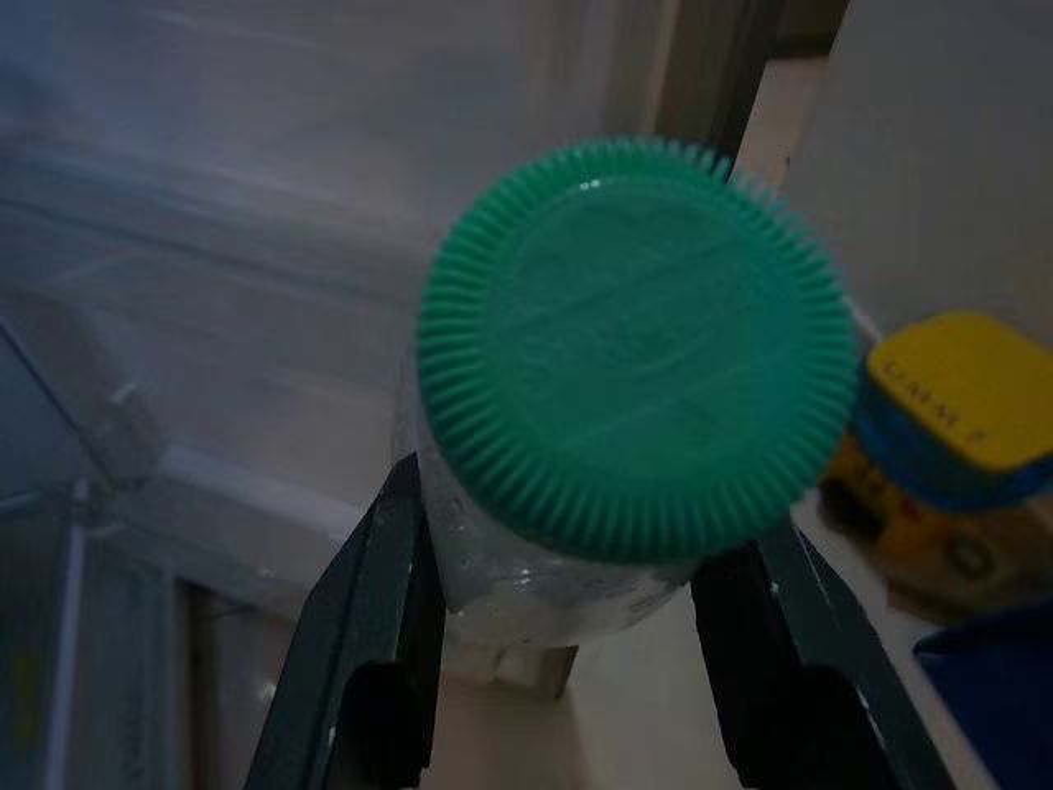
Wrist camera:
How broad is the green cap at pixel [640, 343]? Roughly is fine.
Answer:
4 cm.
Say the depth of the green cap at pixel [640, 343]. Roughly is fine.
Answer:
6 cm.
